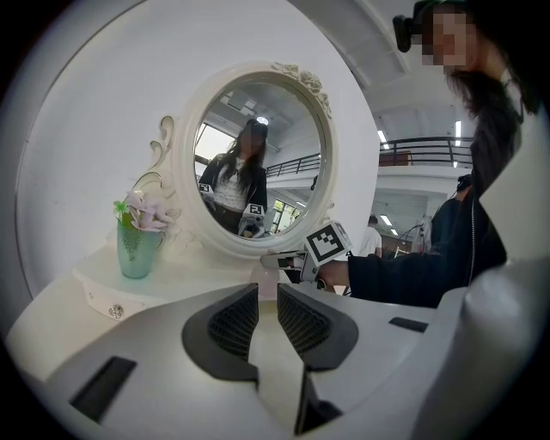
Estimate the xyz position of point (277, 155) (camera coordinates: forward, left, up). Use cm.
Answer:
(38.7, -1.3, 20.1)

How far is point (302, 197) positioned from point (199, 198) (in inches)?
13.29

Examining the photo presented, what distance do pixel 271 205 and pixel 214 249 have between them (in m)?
0.212

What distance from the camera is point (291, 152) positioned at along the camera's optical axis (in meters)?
0.411

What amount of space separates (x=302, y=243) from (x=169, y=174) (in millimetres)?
435

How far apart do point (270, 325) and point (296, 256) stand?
0.221 m

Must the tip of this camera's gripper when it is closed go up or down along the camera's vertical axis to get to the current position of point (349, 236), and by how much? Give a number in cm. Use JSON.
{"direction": "down", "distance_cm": 4.7}

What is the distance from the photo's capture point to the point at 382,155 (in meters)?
2.360

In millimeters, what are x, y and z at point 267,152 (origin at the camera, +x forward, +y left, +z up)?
(370, 17, 204)

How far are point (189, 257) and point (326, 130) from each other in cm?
63.1

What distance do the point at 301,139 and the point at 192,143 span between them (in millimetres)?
355

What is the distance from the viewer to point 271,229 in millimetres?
413

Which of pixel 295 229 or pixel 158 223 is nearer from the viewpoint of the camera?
pixel 158 223

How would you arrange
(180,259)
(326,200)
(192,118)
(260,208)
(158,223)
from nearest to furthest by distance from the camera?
(158,223) → (192,118) → (180,259) → (260,208) → (326,200)

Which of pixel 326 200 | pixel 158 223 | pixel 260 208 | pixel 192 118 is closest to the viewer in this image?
pixel 158 223

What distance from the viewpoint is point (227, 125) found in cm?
29.4

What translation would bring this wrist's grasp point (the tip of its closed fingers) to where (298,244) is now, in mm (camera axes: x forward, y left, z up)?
(332, -81, -35)

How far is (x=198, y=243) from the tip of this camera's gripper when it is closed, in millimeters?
259

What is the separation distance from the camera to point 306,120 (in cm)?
41.2

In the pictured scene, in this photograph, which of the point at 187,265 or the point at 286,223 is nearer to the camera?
the point at 187,265

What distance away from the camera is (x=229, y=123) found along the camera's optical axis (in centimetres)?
29.5

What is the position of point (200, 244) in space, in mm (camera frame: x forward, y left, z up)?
(290, 177, -62)

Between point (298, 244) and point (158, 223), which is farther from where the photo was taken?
point (298, 244)

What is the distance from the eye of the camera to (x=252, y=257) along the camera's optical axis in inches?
14.04

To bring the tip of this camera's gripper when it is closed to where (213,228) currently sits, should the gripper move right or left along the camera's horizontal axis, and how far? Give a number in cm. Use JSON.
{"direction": "left", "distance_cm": 14.9}

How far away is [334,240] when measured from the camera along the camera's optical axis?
215 millimetres

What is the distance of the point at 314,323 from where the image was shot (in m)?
0.063
